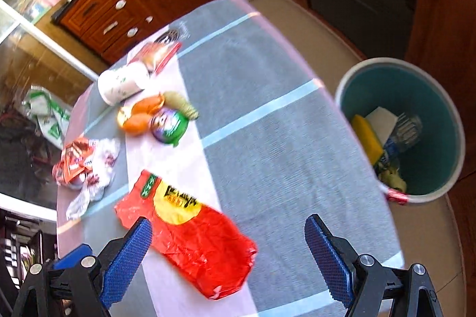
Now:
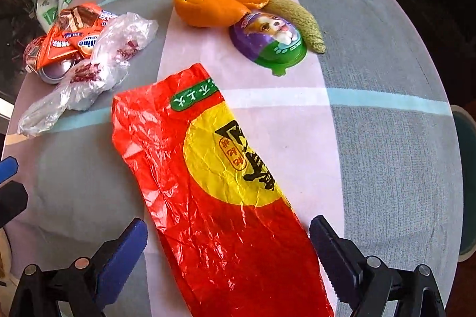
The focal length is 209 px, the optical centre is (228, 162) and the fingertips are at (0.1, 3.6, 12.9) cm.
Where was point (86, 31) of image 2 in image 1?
[85, 155]
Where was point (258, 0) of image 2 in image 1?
[159, 102]
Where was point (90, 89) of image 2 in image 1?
[98, 187]
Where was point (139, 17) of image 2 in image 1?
[108, 139]
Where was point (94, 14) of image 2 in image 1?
[85, 143]
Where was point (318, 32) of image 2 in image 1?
[189, 106]
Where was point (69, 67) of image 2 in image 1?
[84, 178]
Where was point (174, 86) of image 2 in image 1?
[139, 187]
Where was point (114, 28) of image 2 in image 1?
[97, 152]
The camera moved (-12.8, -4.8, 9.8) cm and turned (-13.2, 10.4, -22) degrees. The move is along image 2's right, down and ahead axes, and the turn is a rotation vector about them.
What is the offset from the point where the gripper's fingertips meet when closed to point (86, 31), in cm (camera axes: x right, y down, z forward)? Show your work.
Same point in image 1: (85, 155)
Lens distortion: large, but it has little effect on this depth
Corrected for the turn = (85, 155) rotated by (13.2, -10.4, 22) degrees = (35, 25)
Parallax in x = 35 - 86 = -51 px
Pixels from centre = 35 - 228 = -193 px
Depth = (focal length * move right - pixels from centre * move ahead) / parallax = (209 * (-12.8) - (-193) * 9.8) / (-51) = (-2675.2 - (-1891.4)) / (-51) = -783.8 / (-51) = 15.4 cm
Right of the camera ~ -15.6 cm
Down from the camera ~ -14.3 cm
Offset = (right, down, depth) - fingertips = (-15.6, -14.3, 15.4) - (0.1, 3.6, 12.9) = (-15.7, -17.9, 2.5) cm
Would the fingertips close on that exact spot? no
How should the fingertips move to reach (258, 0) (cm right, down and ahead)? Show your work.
Same point in image 1: (159, 102)
Lens distortion: too large to triangulate
Depth ~ 14.7 cm
Right of the camera ~ 2.7 cm
Down from the camera ~ -14.8 cm
Offset = (right, down, depth) - fingertips = (2.7, -14.8, 14.7) - (0.1, 3.6, 12.9) = (2.6, -18.4, 1.8) cm
Would the fingertips close on that exact spot? no
